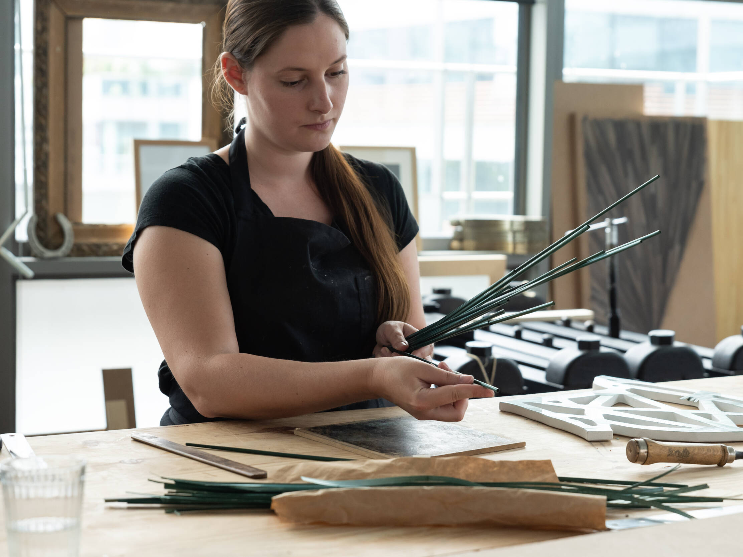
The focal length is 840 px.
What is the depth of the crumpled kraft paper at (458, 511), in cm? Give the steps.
Endpoints: (271, 504), (605, 509)
True size ~ 36.6 cm
Size in pixels = sqrt((605 - 271)**2 + (509 - 504)**2) = 334 px
Distance from the camera = focal length * true size / size in pixels = 840 * 36.6 / 334 = 92.0 cm
